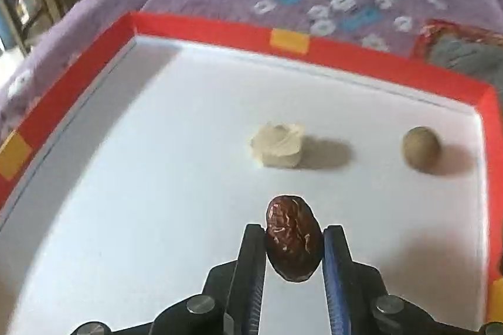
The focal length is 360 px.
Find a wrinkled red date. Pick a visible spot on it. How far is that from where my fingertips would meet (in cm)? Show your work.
Where the fingertips would meet: at (291, 246), depth ≈ 13.1 cm
Wrinkled red date: at (294, 245), depth ≈ 11.3 cm
Forward = object depth - fingertip depth = 11.3 - 13.1 = -1.8 cm
Right of the fingertips ≈ 0.1 cm
Down from the fingertips ≈ -0.5 cm
Distance = sqrt(forward^2 + right^2 + down^2) = sqrt((-1.8)^2 + 0.1^2 + (-0.5)^2) = 1.9 cm
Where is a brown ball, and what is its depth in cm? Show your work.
Pixel: (421, 150)
Edges: (422, 126), (422, 173)
Apparent span = 173 - 126 = 47 px
True span ≈ 2.5 cm
Depth = focal length * true span / apparent span = 360 * 2.5 / 47 = 19.1 cm
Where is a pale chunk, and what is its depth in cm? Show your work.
Pixel: (277, 146)
Edges: (249, 144), (303, 147)
Apparent span = sqrt((303 - 249)^2 + (147 - 144)^2) = 54 px
True span ≈ 2.7 cm
Depth = focal length * true span / apparent span = 360 * 2.7 / 54 = 18.0 cm
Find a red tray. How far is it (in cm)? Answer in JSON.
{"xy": [497, 144], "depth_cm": 18.2}
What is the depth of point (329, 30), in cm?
27.4
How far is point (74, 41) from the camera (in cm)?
24.3
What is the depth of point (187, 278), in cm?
15.1
